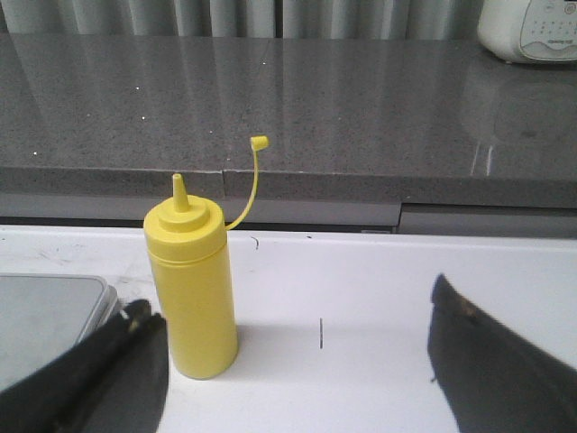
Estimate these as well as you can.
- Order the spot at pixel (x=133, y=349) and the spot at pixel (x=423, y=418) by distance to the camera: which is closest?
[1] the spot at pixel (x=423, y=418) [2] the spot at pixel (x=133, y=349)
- 2
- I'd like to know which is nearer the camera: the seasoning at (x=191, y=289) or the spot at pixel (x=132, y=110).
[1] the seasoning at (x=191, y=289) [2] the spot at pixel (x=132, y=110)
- 1
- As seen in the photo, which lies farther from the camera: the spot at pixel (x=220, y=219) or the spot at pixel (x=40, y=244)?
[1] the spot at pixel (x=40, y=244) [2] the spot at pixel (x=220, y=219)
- 1
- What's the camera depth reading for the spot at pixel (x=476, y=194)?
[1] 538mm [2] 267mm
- 1
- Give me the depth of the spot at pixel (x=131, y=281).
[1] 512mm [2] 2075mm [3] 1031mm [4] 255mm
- 1
